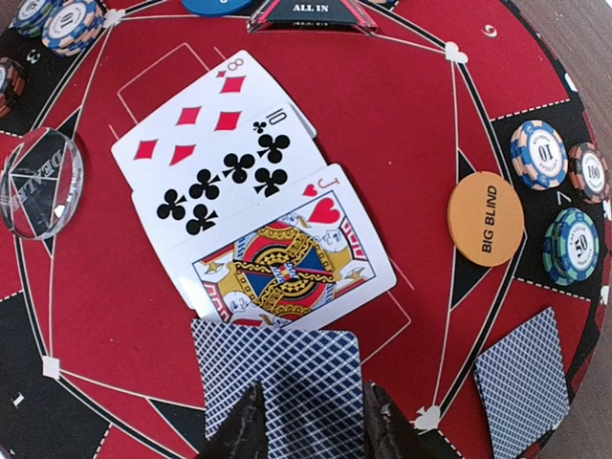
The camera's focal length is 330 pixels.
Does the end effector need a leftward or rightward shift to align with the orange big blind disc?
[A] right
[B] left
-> A
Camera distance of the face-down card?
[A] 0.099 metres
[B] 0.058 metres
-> A
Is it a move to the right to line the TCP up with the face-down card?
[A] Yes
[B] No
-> B
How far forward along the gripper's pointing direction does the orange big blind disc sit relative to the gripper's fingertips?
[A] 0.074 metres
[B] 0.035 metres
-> A
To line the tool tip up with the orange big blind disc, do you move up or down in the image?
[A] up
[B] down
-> A
